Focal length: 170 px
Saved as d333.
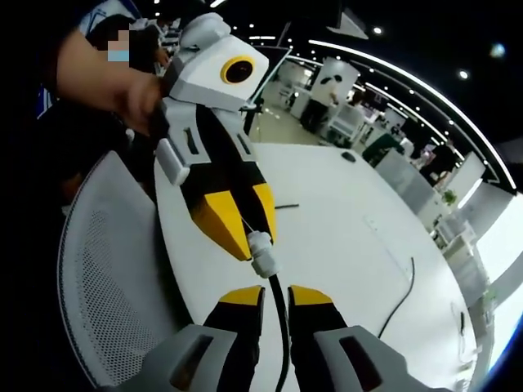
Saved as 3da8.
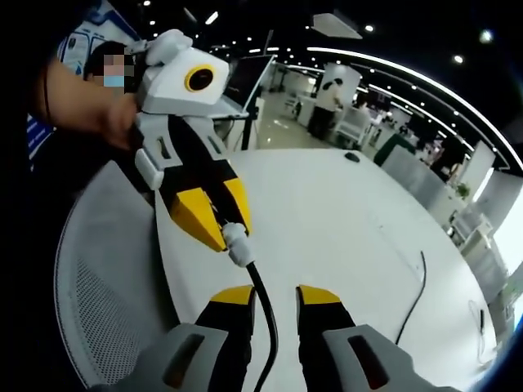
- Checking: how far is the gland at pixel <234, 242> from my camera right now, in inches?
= 4.6
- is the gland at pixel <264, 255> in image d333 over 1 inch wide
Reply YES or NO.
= NO
